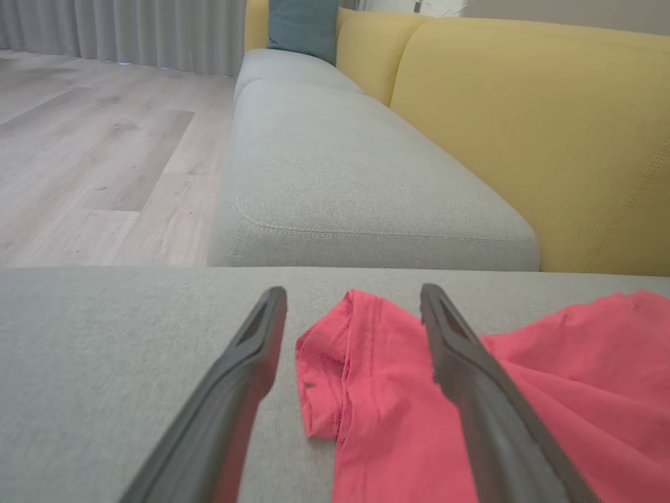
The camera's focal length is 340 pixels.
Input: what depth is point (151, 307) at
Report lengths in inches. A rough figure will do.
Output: about 10 inches
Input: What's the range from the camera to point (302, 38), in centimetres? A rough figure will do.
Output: about 226 centimetres
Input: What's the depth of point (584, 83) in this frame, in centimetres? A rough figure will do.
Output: about 58 centimetres
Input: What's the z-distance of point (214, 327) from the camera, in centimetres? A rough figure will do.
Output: about 25 centimetres
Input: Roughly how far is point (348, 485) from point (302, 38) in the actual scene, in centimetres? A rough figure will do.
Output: about 258 centimetres
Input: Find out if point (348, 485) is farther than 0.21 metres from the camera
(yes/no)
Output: no
